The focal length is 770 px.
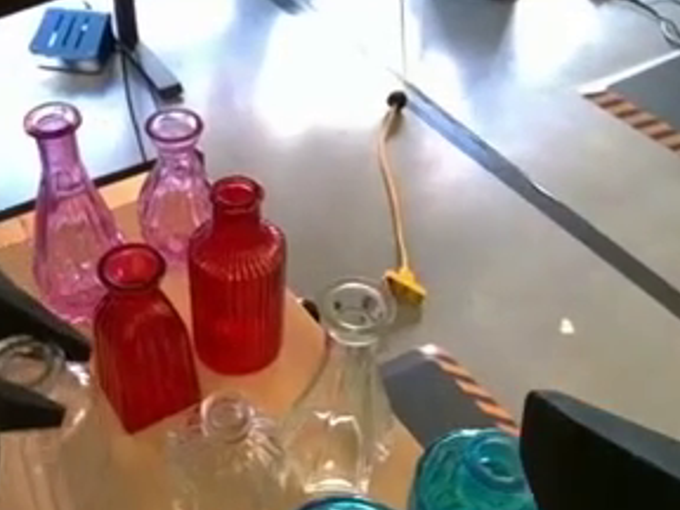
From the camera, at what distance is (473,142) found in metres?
2.447

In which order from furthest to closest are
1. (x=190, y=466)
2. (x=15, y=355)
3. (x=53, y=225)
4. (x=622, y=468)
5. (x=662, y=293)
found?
(x=662, y=293)
(x=53, y=225)
(x=190, y=466)
(x=15, y=355)
(x=622, y=468)

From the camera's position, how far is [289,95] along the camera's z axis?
8.451ft

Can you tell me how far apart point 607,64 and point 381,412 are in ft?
8.703

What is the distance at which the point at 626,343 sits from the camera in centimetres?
190.7

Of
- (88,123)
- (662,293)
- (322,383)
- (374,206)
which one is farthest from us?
(88,123)

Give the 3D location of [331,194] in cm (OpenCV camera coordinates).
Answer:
(-3.3, -16.9, 222.1)

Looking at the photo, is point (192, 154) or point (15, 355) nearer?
point (15, 355)

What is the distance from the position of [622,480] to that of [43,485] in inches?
10.78

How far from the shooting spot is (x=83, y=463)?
1.067 ft

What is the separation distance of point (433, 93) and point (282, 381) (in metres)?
2.254

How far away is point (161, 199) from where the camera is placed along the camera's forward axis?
51.5 centimetres

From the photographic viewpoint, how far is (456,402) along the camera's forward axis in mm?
1654

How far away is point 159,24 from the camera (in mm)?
2876

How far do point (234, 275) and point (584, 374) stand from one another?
1543mm

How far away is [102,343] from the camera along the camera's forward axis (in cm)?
42.6

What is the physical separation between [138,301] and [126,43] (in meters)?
2.466

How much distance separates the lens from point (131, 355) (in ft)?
1.364

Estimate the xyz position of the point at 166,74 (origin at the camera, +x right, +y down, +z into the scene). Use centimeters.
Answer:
(-58.7, -61.0, 255.8)

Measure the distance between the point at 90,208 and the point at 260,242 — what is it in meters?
0.122

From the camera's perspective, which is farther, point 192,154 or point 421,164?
point 421,164

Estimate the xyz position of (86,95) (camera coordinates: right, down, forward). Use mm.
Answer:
(-834, -528, 2449)

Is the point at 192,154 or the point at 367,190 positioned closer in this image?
the point at 192,154
